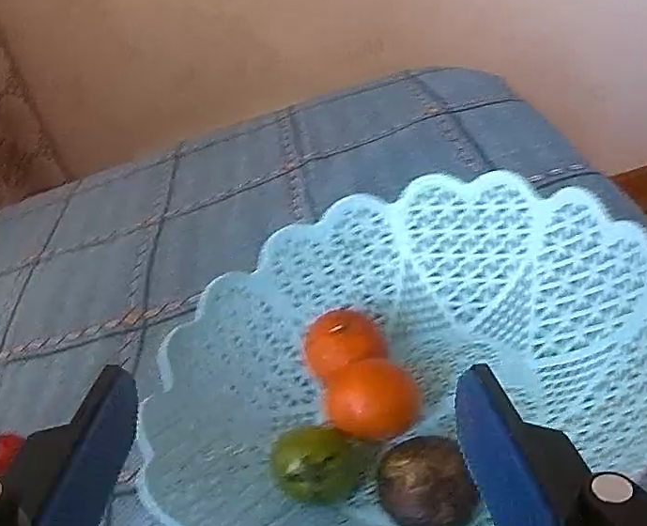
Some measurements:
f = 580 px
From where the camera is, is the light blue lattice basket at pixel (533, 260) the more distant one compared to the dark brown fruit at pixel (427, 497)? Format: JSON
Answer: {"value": true}
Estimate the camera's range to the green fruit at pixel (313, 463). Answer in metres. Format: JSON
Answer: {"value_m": 0.209}
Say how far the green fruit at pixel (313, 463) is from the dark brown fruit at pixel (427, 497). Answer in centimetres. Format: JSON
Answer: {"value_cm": 4.5}
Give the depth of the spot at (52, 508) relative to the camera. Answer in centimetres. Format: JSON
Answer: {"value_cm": 7.1}
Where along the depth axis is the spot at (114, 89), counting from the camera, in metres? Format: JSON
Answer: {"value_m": 1.164}
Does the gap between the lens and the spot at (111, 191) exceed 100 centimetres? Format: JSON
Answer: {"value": false}
